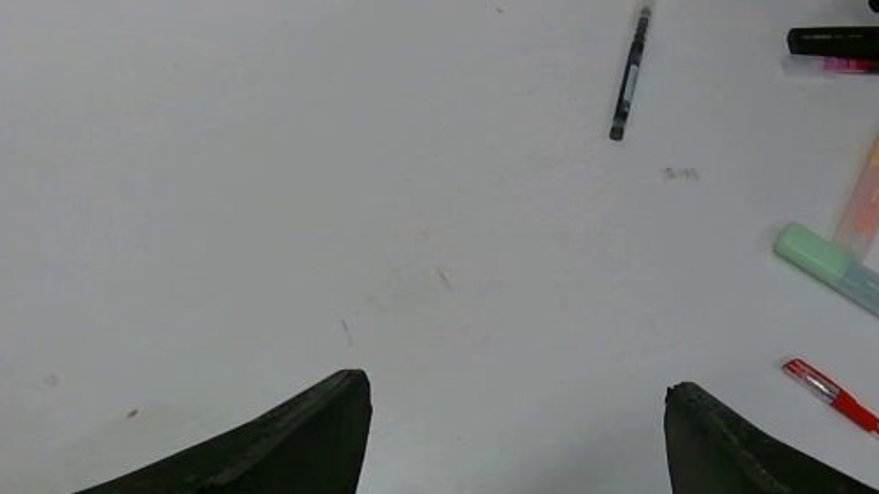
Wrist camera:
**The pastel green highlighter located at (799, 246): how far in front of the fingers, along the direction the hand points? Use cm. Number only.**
23.3

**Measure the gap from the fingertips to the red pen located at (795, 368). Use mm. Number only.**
318

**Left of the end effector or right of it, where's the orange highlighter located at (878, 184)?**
right

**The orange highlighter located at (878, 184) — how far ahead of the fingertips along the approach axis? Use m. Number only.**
0.290

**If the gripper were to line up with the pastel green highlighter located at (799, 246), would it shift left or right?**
right

